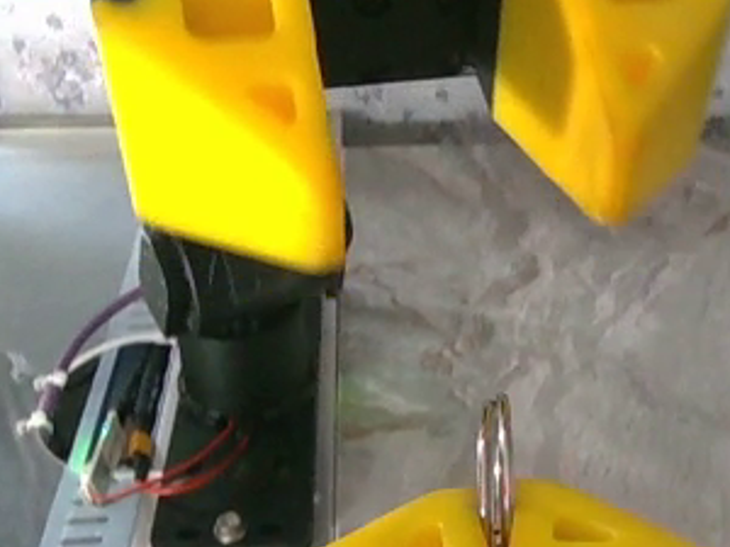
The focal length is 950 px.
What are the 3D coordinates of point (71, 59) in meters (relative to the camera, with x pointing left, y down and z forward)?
(0.221, -0.164, 0.740)

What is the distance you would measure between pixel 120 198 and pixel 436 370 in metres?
0.272

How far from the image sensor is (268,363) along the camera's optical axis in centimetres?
46.4

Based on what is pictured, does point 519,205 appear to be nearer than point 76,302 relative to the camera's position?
No

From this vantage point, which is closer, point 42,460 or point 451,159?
point 42,460

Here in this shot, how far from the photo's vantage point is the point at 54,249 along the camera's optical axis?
625 millimetres

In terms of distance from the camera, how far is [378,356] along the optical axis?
1.767 ft

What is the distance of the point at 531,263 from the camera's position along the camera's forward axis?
0.600 m

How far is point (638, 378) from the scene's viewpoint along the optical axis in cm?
51.7

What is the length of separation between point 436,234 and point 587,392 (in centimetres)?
16.6

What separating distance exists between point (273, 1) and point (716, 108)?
73.3 centimetres

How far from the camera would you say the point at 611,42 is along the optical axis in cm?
11.6

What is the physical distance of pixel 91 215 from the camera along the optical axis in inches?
25.75

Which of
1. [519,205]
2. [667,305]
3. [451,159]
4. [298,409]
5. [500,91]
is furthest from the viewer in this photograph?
[451,159]

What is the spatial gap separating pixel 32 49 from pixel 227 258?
1.360ft

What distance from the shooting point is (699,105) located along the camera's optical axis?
0.124 m

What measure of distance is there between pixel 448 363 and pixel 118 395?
176 mm

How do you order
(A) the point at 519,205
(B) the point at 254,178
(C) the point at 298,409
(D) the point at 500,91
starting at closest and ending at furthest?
1. (B) the point at 254,178
2. (D) the point at 500,91
3. (C) the point at 298,409
4. (A) the point at 519,205

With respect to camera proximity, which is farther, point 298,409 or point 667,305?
point 667,305

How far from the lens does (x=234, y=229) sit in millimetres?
119

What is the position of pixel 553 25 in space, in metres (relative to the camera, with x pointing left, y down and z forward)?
(-0.026, -0.035, 0.128)

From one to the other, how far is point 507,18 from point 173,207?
0.215 feet

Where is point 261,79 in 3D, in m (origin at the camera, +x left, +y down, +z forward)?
(0.012, -0.023, 0.110)
